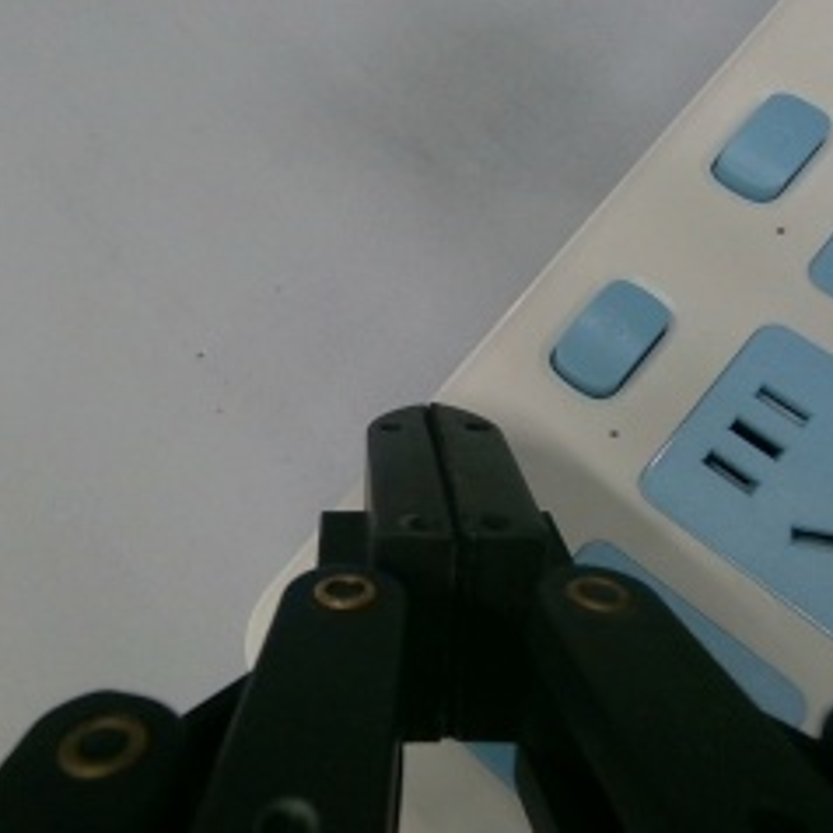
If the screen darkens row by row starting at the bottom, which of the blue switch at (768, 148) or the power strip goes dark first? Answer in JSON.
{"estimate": "the power strip"}
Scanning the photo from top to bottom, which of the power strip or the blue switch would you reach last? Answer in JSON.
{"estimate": "the power strip"}
